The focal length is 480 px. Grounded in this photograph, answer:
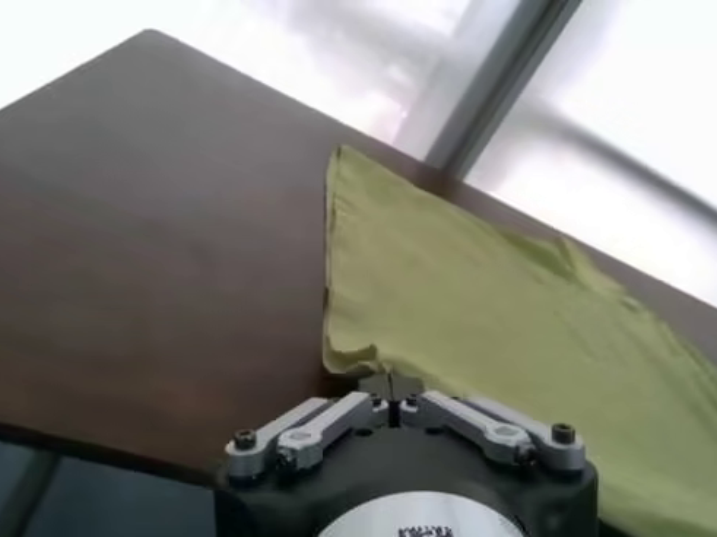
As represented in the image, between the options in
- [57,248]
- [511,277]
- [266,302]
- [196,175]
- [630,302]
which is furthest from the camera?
[630,302]

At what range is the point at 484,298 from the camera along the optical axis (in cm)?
51.2

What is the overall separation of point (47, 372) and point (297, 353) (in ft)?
0.467

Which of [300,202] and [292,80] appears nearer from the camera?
[300,202]

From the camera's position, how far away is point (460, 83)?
87.2 cm

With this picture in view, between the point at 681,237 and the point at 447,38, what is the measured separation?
2.364 ft

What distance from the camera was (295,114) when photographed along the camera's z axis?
26.18 inches

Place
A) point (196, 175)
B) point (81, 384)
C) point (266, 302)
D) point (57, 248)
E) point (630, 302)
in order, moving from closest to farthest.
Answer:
point (81, 384) < point (57, 248) < point (266, 302) < point (196, 175) < point (630, 302)

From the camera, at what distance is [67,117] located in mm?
407

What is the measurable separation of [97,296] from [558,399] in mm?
382

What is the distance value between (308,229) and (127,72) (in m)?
0.276

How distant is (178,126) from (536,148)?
719 millimetres

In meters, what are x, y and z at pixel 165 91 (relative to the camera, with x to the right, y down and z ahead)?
(-0.211, -0.194, 0.530)

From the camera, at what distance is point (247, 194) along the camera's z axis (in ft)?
1.469

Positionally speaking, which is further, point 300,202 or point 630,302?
point 630,302

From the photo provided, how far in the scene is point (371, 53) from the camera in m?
0.833

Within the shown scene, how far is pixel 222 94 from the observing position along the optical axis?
0.597 m

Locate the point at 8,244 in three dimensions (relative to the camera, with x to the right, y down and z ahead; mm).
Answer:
(-205, -14, 284)

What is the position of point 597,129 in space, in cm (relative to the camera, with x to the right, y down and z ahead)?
(47.4, -27.5, 93.3)

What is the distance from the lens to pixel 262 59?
2.713ft

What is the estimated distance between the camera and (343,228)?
48.1 cm

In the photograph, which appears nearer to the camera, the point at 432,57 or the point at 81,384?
the point at 81,384

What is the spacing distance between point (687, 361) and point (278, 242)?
0.568m
